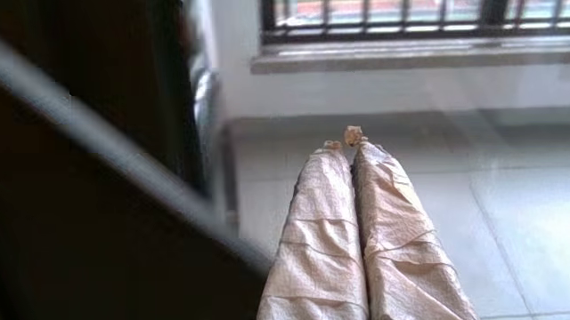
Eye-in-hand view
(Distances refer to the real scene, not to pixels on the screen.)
Question: What distance separates the point at (496, 188) from the point at (297, 31)? Answer in a sentence.
Answer: The distance of the point at (496, 188) from the point at (297, 31) is about 0.81 m.

Question: Say the depth of the point at (496, 188). Answer in a sentence.
Answer: The point at (496, 188) sits 1.72 m from the camera.

Question: Based on this photo, what's the distance between the point at (356, 91) and the point at (450, 36)? Answer in a sentence.
Answer: The actual distance between the point at (356, 91) and the point at (450, 36) is close to 0.36 m.

Question: Quick one: depth of the point at (502, 132)? Answer in a sentence.
Answer: The estimated depth of the point at (502, 132) from the camera is 1.93 m.

Question: Find the depth of the point at (297, 31). Answer in a sentence.
Answer: The point at (297, 31) appears at a camera distance of 1.92 m.

Question: Checking: how far is the point at (517, 100) from my camera right now? Answer in a sentence.
Answer: The camera sees the point at (517, 100) at a depth of 1.94 m.

